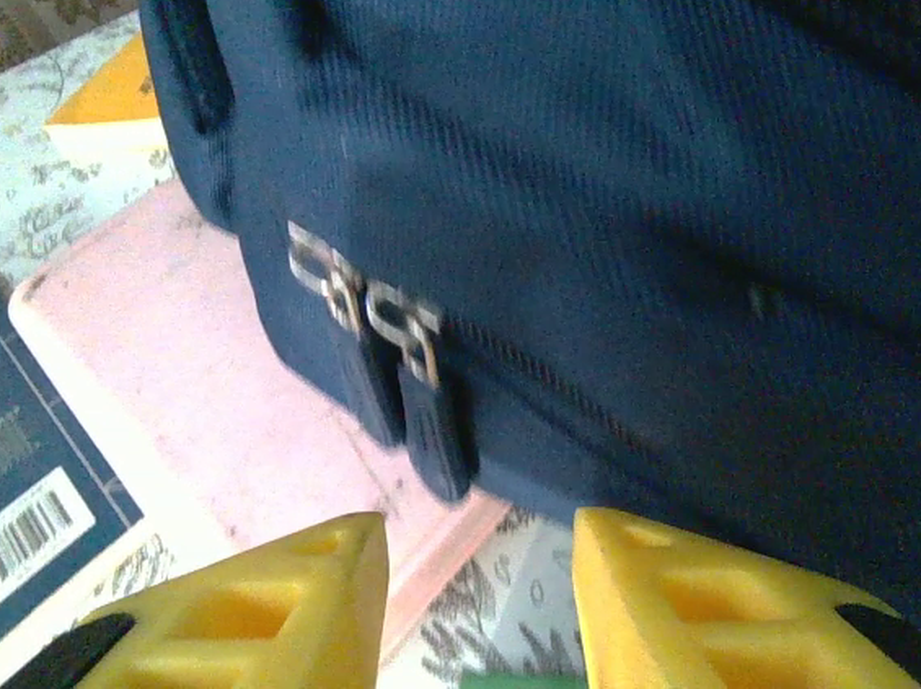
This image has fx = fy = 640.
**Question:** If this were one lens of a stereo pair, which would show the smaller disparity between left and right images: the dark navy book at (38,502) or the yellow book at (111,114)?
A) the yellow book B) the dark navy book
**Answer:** A

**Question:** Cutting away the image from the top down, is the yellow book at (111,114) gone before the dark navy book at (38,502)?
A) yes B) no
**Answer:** A

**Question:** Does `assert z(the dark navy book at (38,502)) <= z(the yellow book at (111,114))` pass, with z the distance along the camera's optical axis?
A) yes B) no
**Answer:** A

